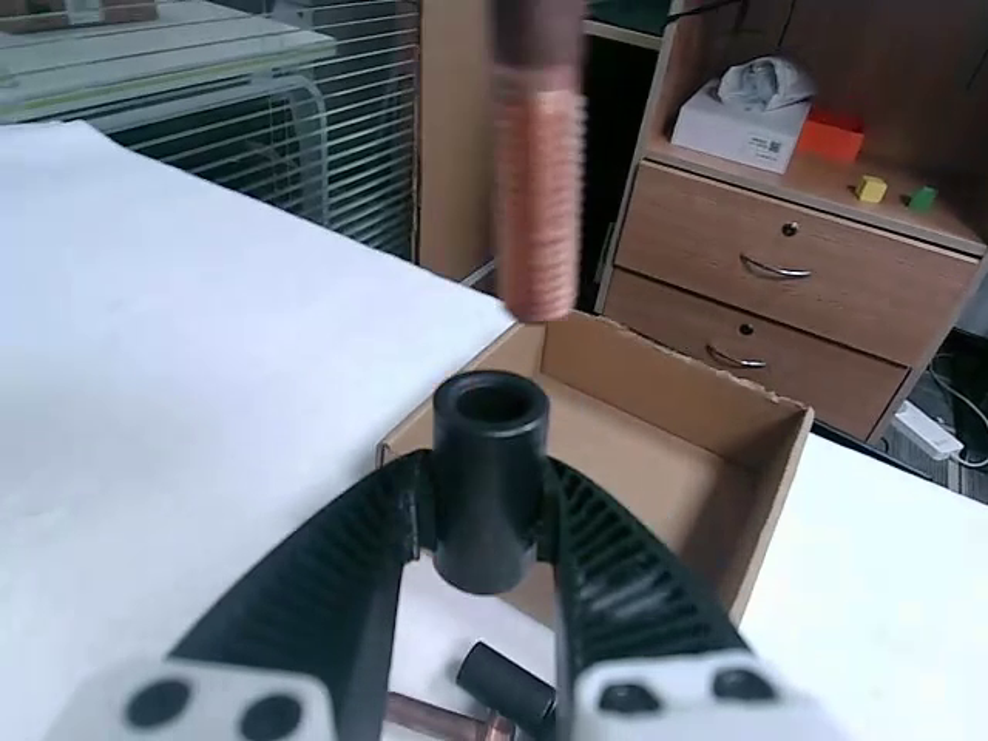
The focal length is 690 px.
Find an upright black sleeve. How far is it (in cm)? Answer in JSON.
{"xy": [491, 462], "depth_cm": 11.5}
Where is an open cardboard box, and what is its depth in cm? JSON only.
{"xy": [680, 450], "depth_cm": 38.4}
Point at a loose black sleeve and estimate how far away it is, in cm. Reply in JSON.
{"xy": [505, 686], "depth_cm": 24.8}
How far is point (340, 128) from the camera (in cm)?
108.9
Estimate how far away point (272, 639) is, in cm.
8.4
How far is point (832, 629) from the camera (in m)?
0.31
